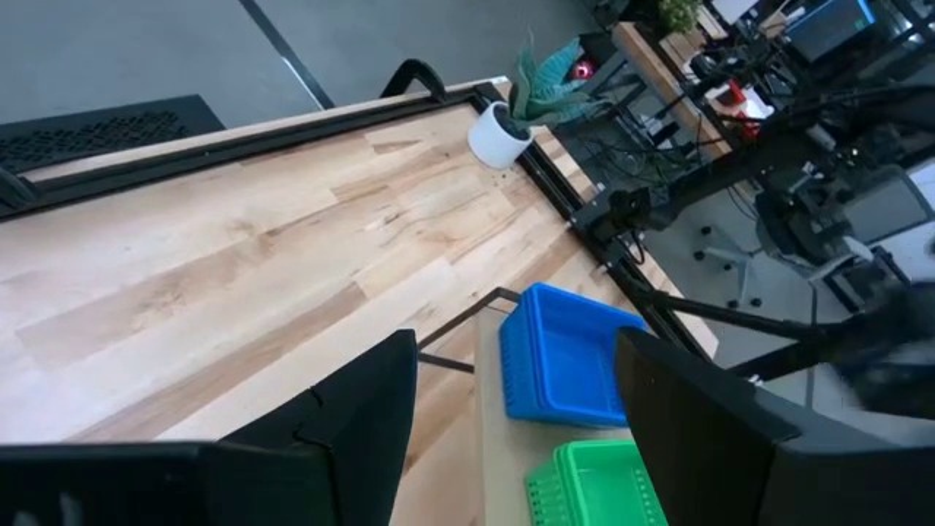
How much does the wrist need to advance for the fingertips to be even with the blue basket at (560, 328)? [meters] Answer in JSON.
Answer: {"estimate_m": 0.353}
